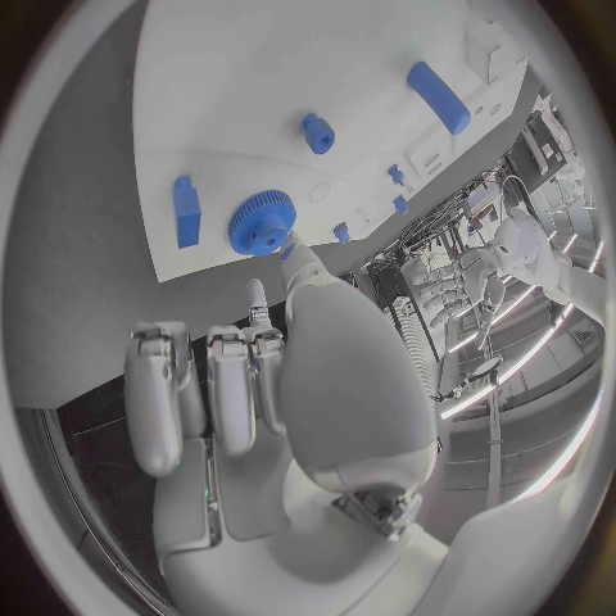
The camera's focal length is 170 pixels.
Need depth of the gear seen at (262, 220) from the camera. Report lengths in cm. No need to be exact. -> That's 12 centimetres.
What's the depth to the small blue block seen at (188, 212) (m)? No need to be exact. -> It's roughly 0.07 metres from the lens.
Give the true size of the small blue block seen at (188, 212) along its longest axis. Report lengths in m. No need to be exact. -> It comes to about 0.03 metres.
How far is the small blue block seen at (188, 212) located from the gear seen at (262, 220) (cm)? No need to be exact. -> About 6 centimetres.
